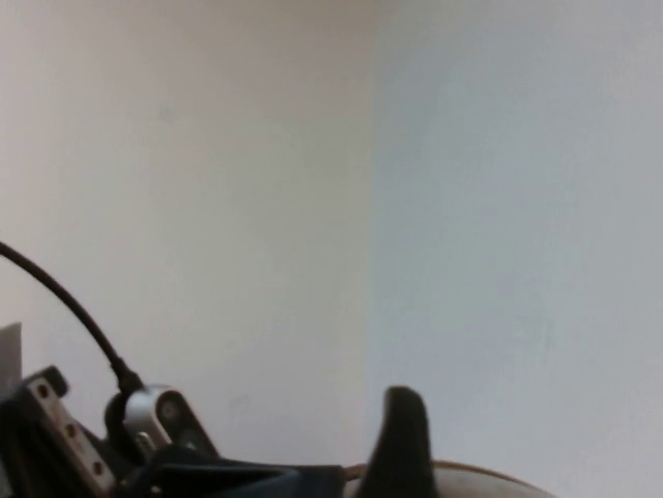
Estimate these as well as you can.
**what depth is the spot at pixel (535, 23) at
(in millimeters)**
about 683 millimeters

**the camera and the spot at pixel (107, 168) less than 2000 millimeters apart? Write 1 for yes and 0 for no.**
1

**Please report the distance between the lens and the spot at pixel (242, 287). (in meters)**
about 1.014 meters

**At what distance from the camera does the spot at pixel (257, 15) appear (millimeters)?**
about 1038 millimeters

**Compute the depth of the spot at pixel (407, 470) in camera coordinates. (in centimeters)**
about 8.6 centimeters

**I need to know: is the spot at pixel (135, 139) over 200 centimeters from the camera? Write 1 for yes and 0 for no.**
0

